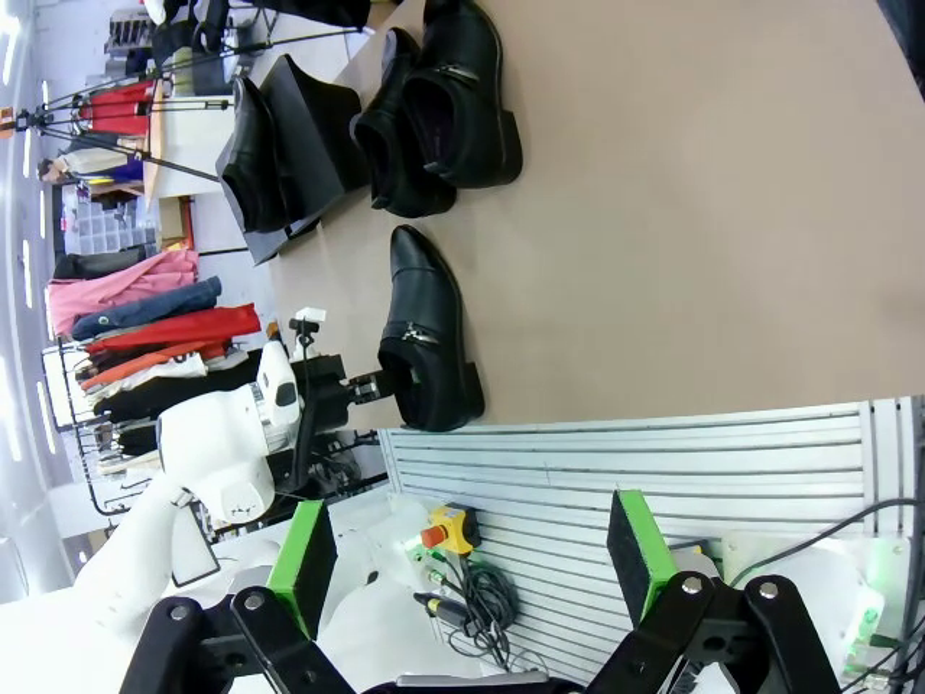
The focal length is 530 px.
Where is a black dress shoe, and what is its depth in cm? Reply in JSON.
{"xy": [422, 350], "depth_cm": 62.4}
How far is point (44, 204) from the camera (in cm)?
388.0
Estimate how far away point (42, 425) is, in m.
3.695
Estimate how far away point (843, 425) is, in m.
0.438
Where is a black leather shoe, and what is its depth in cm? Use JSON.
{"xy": [246, 166], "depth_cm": 72.8}
